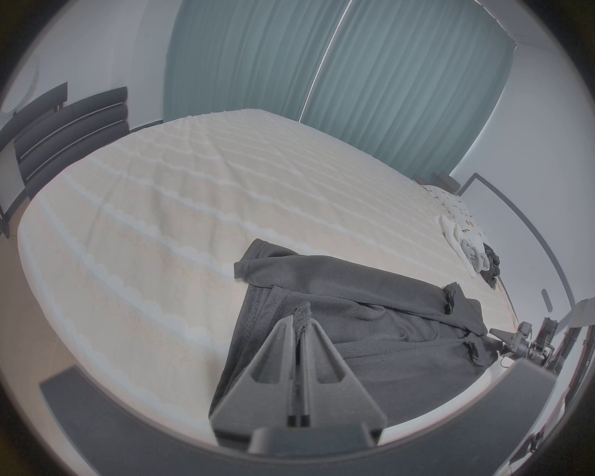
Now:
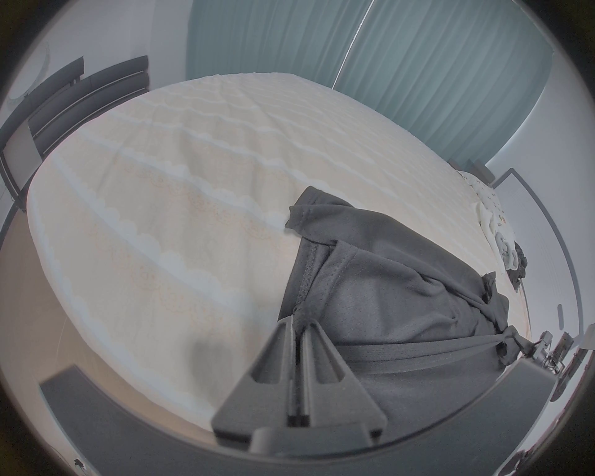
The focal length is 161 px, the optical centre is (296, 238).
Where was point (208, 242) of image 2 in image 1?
[177, 292]
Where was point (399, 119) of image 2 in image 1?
[363, 144]
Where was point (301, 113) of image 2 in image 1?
[261, 158]
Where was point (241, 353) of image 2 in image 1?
[205, 373]
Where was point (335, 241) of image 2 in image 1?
[272, 286]
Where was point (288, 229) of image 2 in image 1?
[237, 278]
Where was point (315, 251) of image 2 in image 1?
[259, 294]
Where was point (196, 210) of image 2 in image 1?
[167, 267]
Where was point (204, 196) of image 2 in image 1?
[173, 254]
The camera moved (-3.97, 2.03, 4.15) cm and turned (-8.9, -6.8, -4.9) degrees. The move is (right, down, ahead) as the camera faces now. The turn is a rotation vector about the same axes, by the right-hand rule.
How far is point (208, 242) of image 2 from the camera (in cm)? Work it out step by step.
Same point in image 1: (177, 292)
Lens distortion: too large to triangulate
Depth by eye ≈ 11.6 cm
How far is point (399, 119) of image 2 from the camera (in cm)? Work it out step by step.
Same point in image 1: (363, 144)
Lens distortion: too large to triangulate
Depth by eye ≈ 106.9 cm
